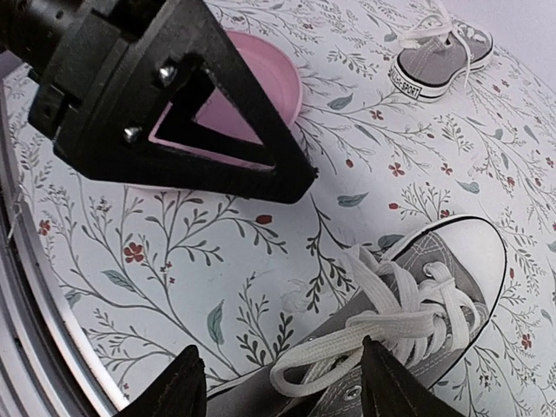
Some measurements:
[request] How far does the spot at (426, 188) lie from the point of view of this shot? Report lengths in centimeters.
[reply] 22.9 cm
[request] Roughly how far is the spot at (473, 251) from the spot at (426, 188) in the actual scene? Report lengths in centimeters.
[reply] 8.3 cm
[request] Find the real distance, not the image one, between the spot at (179, 24) and the spot at (350, 182). Report lengths in centimeters.
[reply] 18.1 cm
